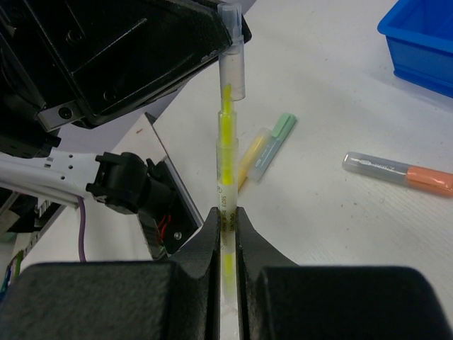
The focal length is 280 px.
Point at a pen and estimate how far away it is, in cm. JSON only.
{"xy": [436, 182], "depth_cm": 27.5}
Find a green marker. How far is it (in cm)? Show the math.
Position in the image: (282, 129)
Edges: (252, 179), (291, 114)
Size in pixels = √((291 − 252)² + (179 − 114)²) = 76 px
Actual size ≈ 11.5 cm
Depth = focal length × actual size / size in pixels = 280 × 11.5 / 76 = 42.4 cm
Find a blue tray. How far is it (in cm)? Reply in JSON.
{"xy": [423, 45], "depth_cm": 26.8}
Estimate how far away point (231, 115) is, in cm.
10.9
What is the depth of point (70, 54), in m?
0.13
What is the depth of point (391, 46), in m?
0.31
